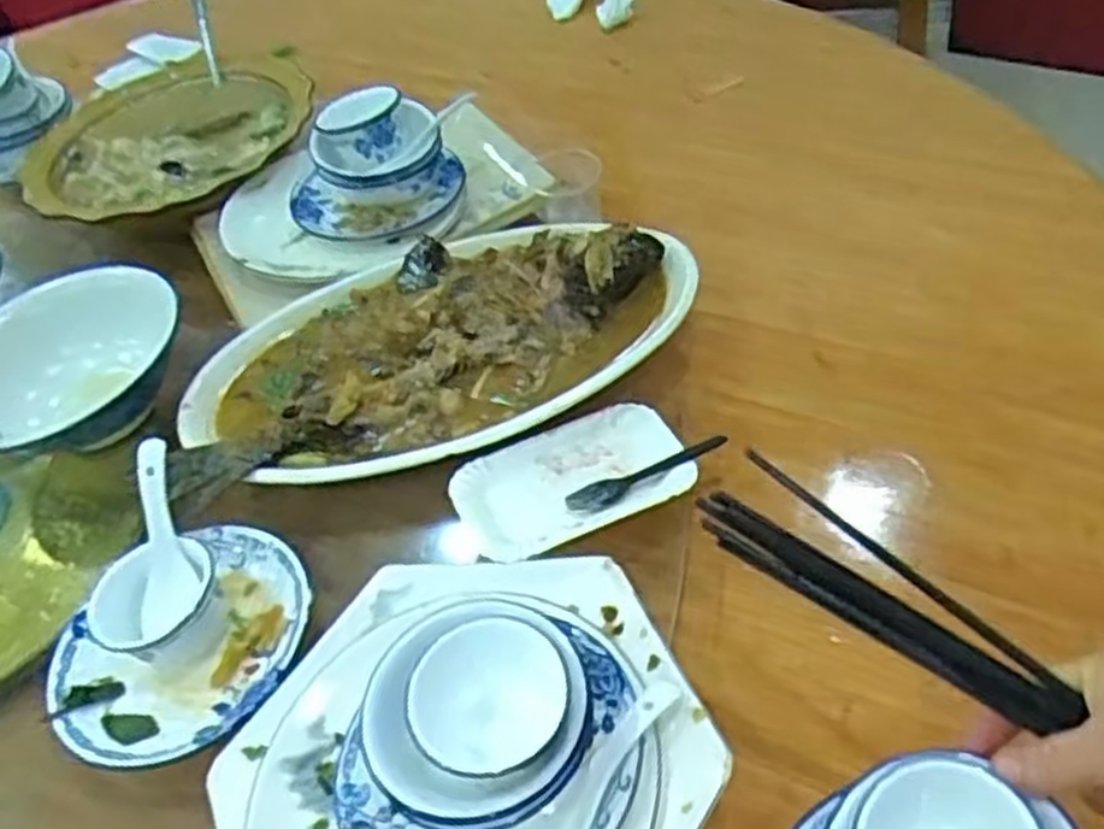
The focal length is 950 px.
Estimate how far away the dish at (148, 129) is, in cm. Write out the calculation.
Edge pixels: (23, 198), (313, 85)
Actual span ≈ 29.9 cm
Span in pixels = √((313 − 23)² + (198 − 85)²) = 311 px
Distance = focal length × actual span / span in pixels = 950 × 29.9 / 311 = 91.3 cm
